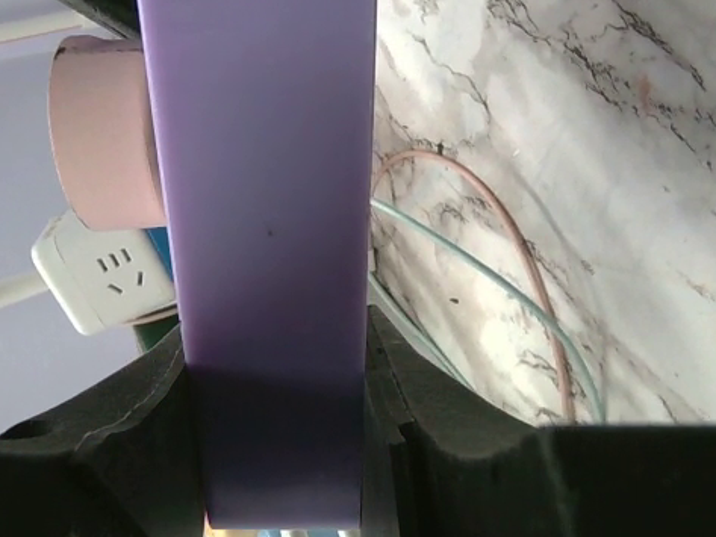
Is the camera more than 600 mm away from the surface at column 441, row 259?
No.

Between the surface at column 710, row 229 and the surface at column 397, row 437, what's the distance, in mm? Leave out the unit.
147

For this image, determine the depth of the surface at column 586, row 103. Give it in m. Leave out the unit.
0.199

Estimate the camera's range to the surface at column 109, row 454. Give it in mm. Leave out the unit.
62

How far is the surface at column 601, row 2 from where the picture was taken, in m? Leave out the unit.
0.181

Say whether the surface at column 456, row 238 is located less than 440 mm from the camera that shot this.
Yes.

